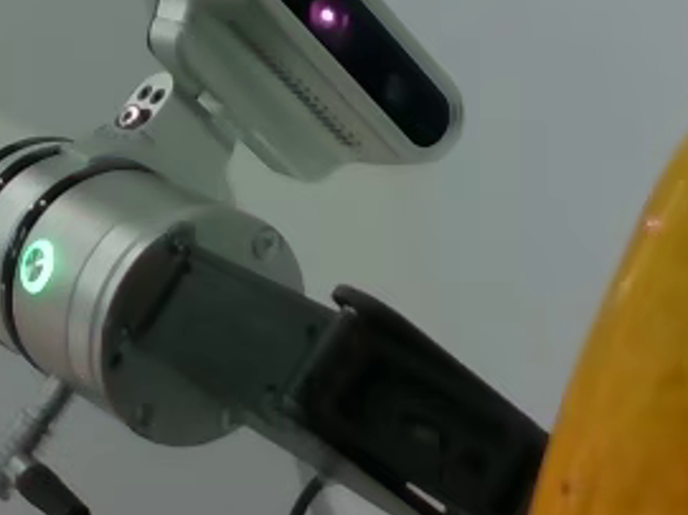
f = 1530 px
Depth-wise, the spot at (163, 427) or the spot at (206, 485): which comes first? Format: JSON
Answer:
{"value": "spot at (163, 427)"}
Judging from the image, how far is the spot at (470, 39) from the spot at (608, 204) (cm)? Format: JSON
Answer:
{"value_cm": 12.8}
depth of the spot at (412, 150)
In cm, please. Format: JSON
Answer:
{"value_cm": 47.7}
